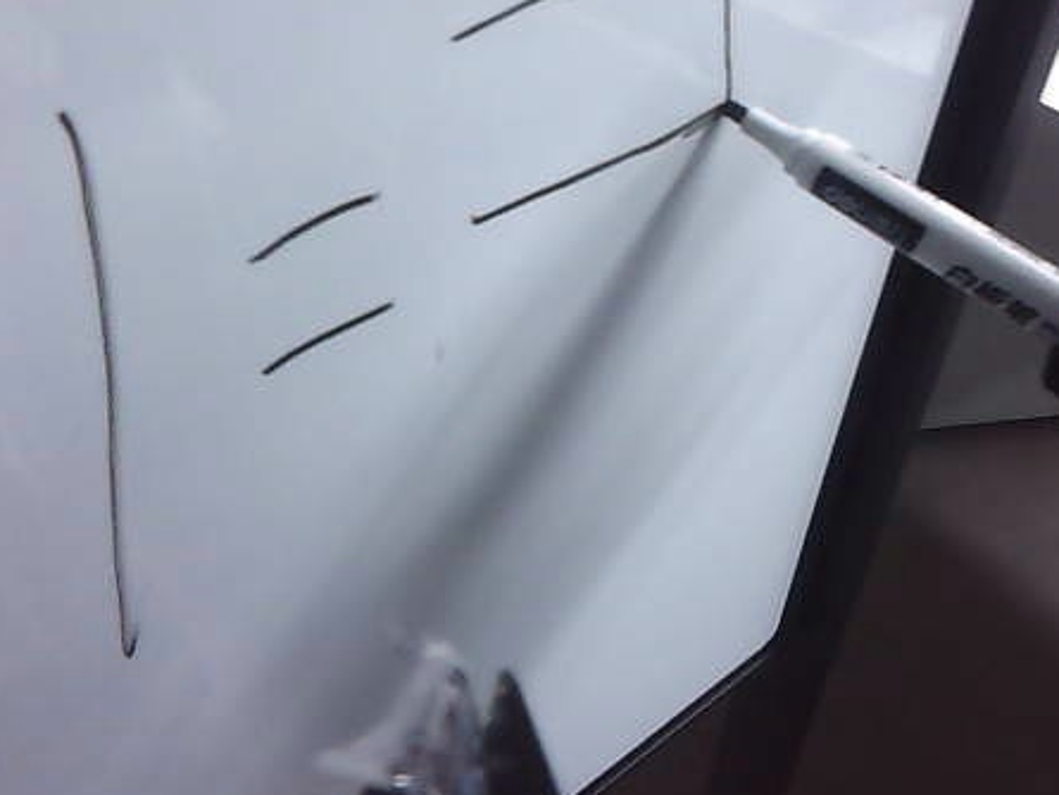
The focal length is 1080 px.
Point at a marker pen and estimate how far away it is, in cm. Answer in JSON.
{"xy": [900, 213], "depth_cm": 25.2}
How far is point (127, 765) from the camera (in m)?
0.254
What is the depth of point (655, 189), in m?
0.275
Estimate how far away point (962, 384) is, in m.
1.557
